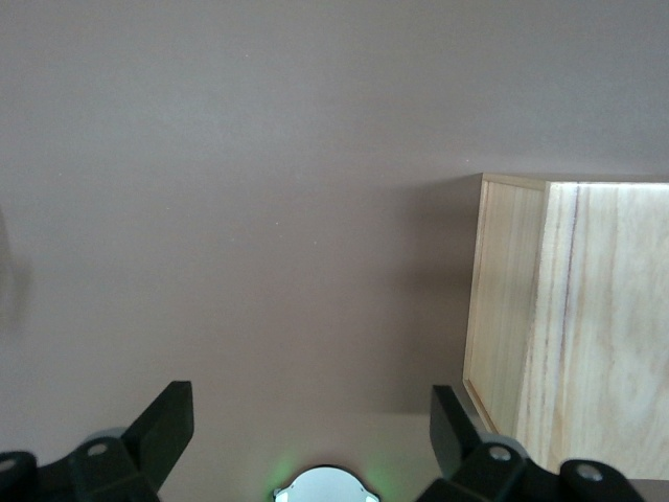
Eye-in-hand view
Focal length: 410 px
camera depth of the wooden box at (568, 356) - 44cm
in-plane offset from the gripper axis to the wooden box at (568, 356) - 26cm to the right; 7cm down
